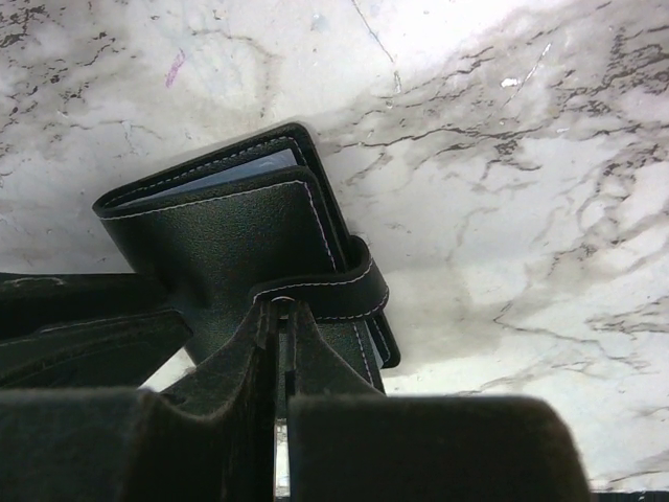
(1) I'm trying to tell which is farther from the camera, pixel (x=406, y=196) or pixel (x=430, y=346).
Solution: pixel (x=430, y=346)
(2) Which one is less deep in the scene, pixel (x=211, y=133) or pixel (x=437, y=275)?
Solution: pixel (x=211, y=133)
(3) Give me the depth of pixel (x=352, y=146).
Solution: 5.3 inches
(4) Can you estimate how far pixel (x=352, y=146) is from pixel (x=353, y=352)?
Solution: 2.6 inches
(5) What's the camera's distance to pixel (x=353, y=352)?
Solution: 6.0 inches
(6) At what distance from the camera does pixel (x=109, y=120) appear?
Solution: 5.3 inches
